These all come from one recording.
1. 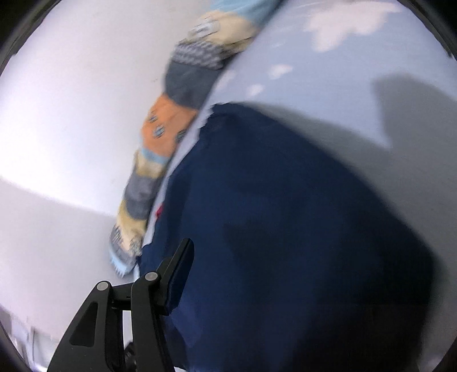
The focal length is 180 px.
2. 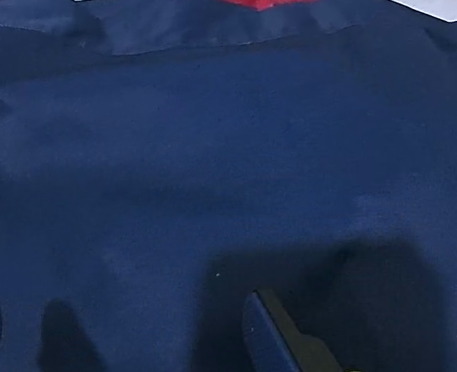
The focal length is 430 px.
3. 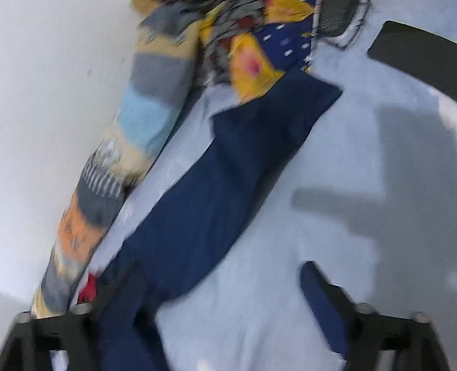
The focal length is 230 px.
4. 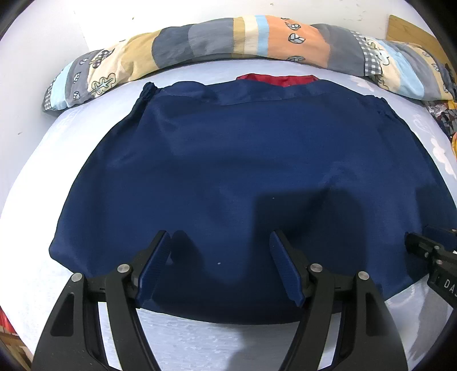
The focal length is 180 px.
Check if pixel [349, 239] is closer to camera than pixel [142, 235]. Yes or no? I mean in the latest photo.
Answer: Yes
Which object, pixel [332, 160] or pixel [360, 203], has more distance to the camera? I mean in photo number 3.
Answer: pixel [332, 160]
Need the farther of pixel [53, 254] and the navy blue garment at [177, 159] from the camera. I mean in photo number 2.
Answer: navy blue garment at [177, 159]
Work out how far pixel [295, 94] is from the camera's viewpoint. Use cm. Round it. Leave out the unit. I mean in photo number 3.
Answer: 26
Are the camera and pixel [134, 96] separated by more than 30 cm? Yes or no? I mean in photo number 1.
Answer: Yes
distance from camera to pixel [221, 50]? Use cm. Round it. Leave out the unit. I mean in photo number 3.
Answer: 39
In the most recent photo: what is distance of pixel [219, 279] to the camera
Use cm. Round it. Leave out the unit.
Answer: 11
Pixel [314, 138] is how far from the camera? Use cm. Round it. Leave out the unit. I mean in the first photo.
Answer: 13
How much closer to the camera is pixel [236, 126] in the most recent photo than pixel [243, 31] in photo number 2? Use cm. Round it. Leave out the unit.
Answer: 10
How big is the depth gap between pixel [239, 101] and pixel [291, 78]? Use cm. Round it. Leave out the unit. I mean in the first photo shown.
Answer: 10
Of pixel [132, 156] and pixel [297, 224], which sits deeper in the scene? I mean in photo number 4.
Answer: pixel [132, 156]
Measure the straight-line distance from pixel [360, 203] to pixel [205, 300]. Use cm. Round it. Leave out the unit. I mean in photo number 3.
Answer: 19
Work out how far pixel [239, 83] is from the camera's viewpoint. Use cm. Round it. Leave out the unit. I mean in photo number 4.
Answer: 25
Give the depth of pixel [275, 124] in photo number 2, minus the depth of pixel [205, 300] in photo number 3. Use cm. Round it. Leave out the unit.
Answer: -5
